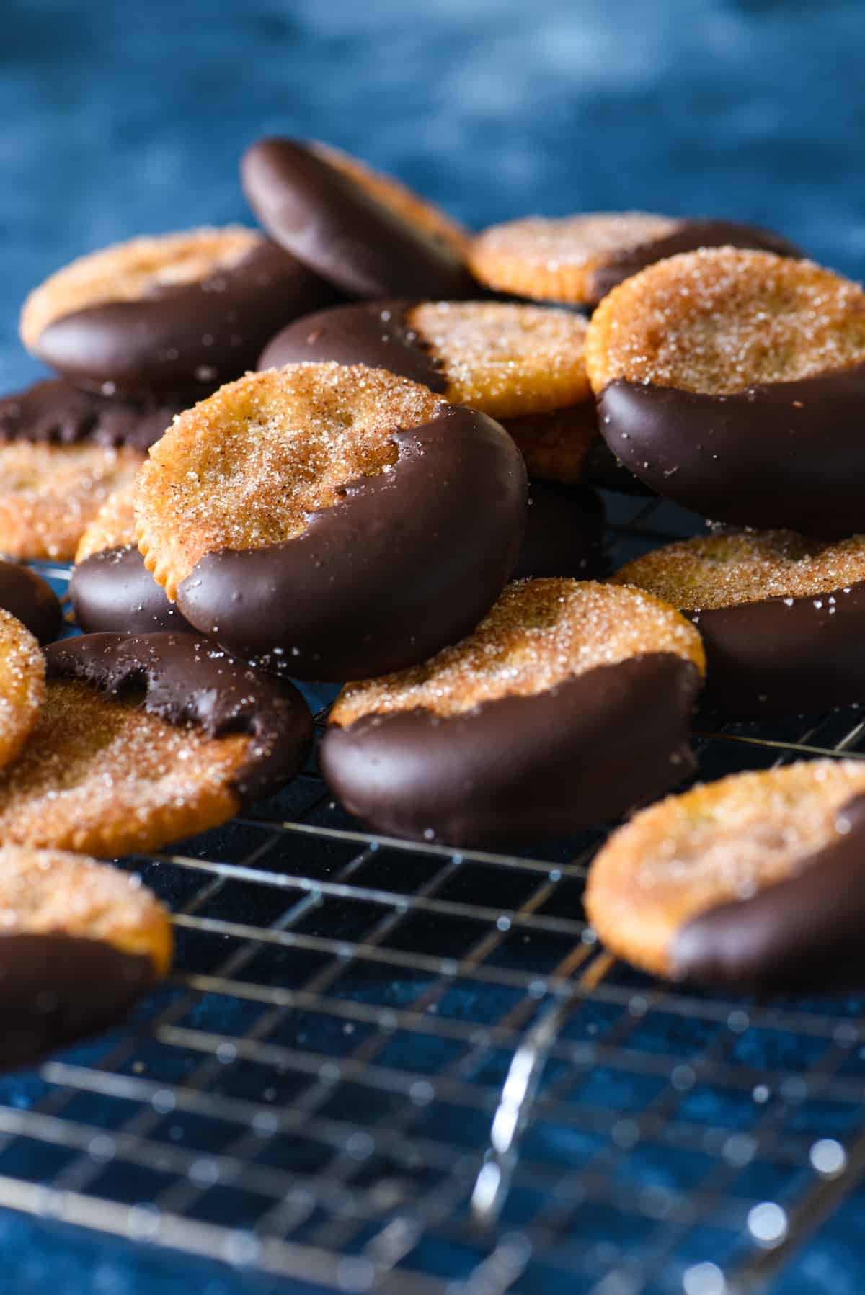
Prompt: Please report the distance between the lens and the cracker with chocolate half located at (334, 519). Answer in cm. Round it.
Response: I'd estimate 29 cm.

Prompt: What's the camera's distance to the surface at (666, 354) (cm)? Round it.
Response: 31 cm or so.

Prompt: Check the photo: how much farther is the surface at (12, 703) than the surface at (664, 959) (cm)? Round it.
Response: The gap is 4 cm.

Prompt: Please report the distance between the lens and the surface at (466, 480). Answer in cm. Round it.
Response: Roughly 29 cm.

